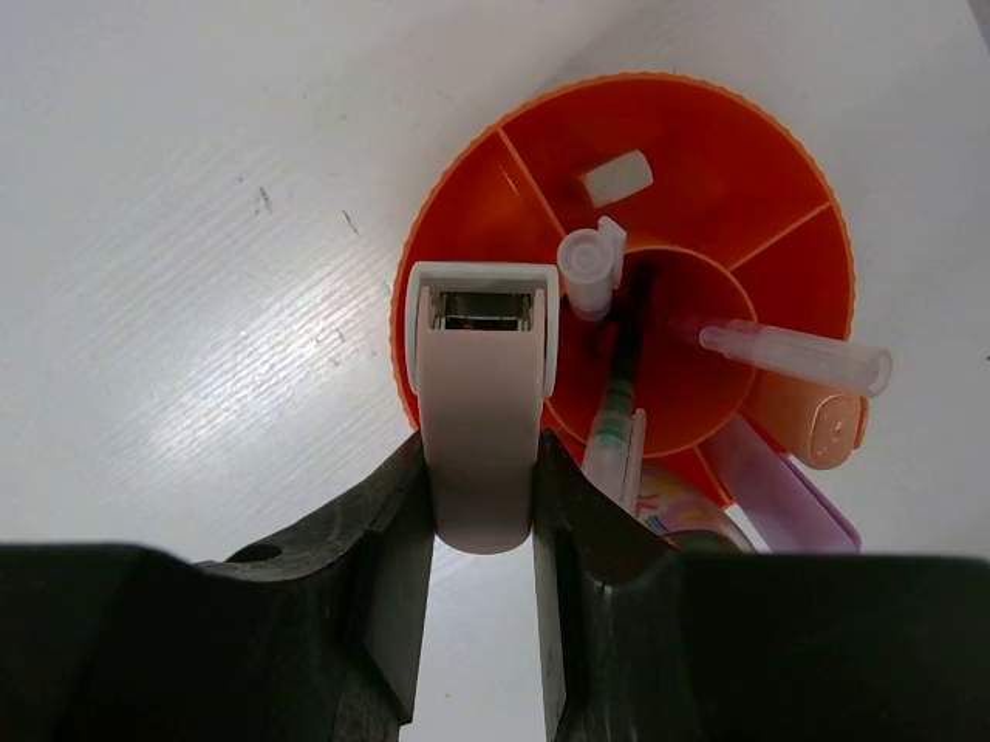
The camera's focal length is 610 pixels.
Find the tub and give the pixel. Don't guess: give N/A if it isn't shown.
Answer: (727, 156)
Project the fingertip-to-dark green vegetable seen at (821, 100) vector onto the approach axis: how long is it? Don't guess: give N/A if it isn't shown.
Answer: N/A
